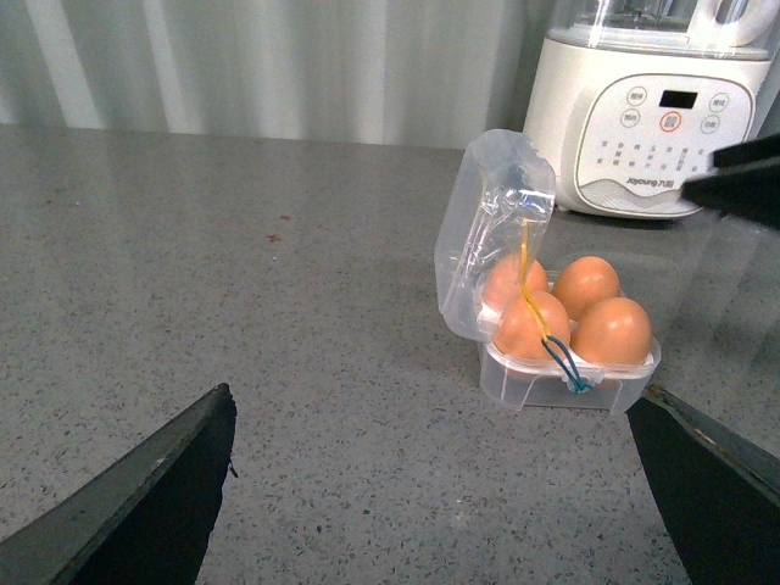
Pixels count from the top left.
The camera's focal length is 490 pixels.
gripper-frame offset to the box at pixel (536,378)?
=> 6.9 centimetres to the right, 9.6 centimetres down and 12.5 centimetres forward
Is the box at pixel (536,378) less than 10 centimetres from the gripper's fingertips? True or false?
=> false
